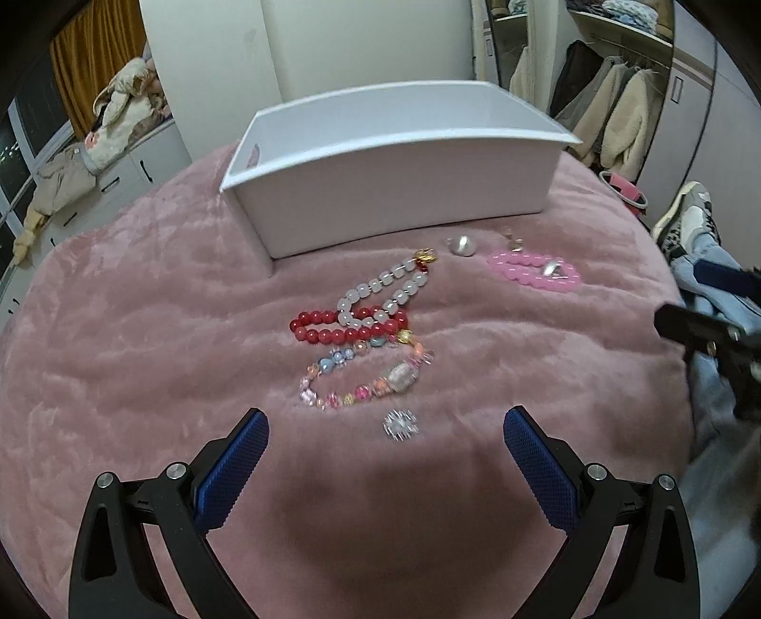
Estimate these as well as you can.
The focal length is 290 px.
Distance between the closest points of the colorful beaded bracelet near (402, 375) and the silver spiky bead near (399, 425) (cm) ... 1.2
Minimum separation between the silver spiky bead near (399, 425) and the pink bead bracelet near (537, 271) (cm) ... 13.4
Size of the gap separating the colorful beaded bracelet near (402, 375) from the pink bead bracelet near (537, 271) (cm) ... 9.2
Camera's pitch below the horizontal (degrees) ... 55
